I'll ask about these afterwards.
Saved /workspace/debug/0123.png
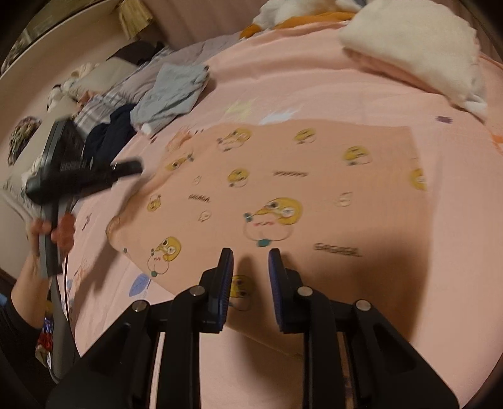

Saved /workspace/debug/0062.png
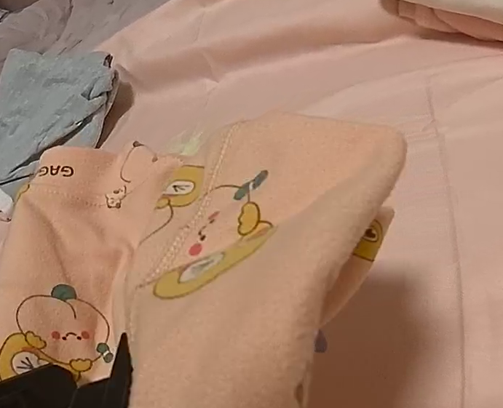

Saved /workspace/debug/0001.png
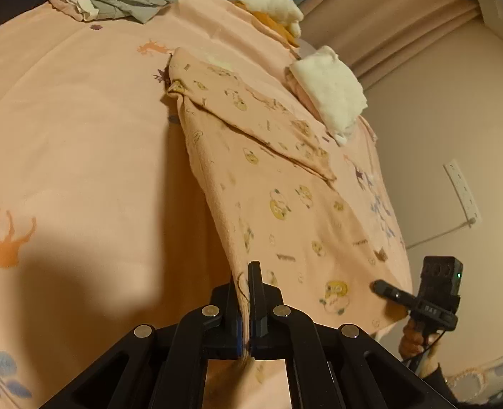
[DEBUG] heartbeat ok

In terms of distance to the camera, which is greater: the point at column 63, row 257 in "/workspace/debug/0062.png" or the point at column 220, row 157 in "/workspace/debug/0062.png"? point at column 63, row 257 in "/workspace/debug/0062.png"
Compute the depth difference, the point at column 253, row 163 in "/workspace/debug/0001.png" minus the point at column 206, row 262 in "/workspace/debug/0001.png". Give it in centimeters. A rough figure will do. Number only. 10
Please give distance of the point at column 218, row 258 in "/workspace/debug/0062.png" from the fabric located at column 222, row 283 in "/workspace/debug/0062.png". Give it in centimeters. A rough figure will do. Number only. 1
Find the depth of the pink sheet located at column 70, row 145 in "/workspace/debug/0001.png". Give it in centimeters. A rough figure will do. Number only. 14
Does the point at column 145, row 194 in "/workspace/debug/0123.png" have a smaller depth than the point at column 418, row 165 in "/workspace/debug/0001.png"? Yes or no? yes
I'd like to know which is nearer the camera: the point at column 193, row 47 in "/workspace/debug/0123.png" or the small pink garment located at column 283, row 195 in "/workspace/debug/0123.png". small pink garment located at column 283, row 195 in "/workspace/debug/0123.png"
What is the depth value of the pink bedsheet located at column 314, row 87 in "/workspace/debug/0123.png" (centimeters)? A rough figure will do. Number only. 28
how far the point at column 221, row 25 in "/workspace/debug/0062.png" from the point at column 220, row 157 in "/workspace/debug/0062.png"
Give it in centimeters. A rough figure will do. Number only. 46
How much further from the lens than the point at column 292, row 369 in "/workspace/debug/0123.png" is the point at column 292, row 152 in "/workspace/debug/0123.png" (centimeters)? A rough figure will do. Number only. 10
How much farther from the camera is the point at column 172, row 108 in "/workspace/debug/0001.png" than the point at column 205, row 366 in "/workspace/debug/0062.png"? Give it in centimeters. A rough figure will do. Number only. 18
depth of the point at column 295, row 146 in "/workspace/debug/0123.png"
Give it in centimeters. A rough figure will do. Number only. 20
